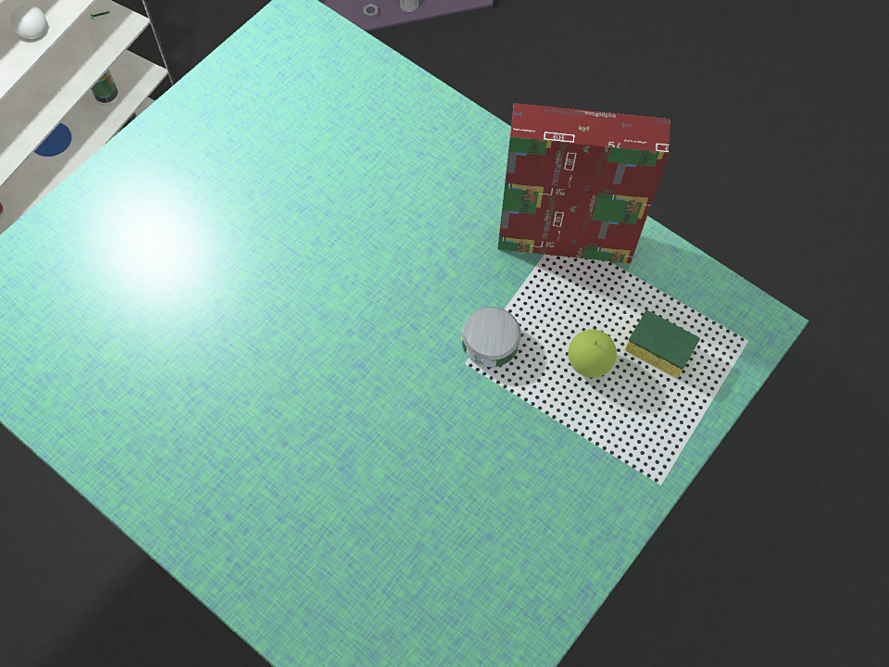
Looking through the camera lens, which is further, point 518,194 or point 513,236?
point 513,236

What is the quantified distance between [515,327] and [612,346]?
0.465ft

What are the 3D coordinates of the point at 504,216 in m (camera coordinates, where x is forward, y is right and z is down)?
(1.507, 0.087, -0.170)

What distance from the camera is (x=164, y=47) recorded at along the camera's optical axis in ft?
9.225

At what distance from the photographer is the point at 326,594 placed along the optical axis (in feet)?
4.490

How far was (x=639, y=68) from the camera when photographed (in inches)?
110.11

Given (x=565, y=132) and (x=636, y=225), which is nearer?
(x=565, y=132)

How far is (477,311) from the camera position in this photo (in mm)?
1510

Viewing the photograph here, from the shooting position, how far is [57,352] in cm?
151.4

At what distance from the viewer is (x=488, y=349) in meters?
1.484

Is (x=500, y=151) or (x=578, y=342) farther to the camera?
(x=500, y=151)

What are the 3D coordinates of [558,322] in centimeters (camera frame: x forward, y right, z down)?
(154.2, 17.0, -1.6)

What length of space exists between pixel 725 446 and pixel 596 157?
1.179 meters

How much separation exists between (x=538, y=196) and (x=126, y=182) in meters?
0.664

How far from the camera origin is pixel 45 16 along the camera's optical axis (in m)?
2.157

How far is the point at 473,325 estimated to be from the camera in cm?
150.0

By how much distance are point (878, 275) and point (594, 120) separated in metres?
1.470
